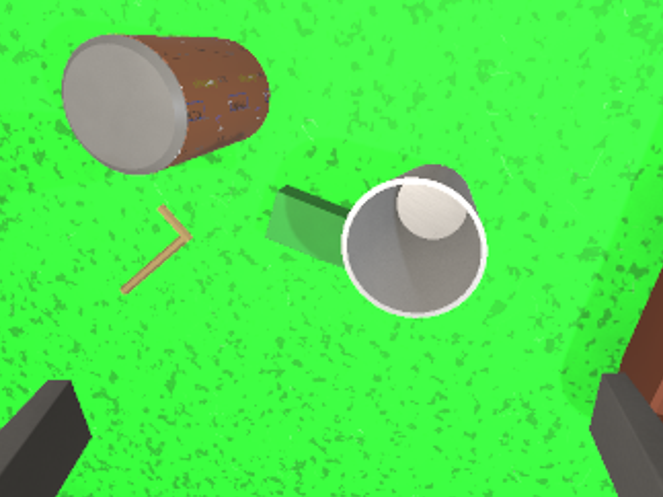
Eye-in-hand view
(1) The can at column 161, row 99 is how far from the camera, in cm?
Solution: 29.2 centimeters.
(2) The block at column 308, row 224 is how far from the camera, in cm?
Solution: 40.2 centimeters.
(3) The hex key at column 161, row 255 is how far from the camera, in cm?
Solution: 46.0 centimeters.
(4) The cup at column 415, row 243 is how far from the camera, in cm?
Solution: 39.2 centimeters.
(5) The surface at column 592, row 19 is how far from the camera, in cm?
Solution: 33.7 centimeters.
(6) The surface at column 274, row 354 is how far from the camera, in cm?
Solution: 47.0 centimeters.
